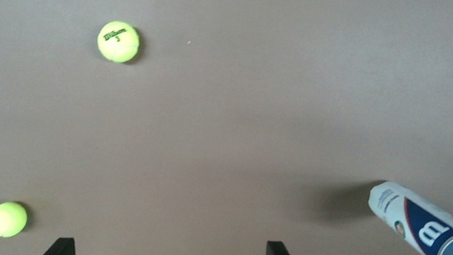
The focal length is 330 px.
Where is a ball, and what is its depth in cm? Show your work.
Pixel: (117, 37)
Opposite edges: (98, 41), (139, 41)
Apparent span = 139 - 98 = 41 px
Physical span ≈ 6.8 cm
Depth = focal length · physical span / apparent span = 330 · 6.8 / 41 = 54.7 cm
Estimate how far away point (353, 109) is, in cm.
60.6
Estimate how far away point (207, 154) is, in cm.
63.5
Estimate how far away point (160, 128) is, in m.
0.63
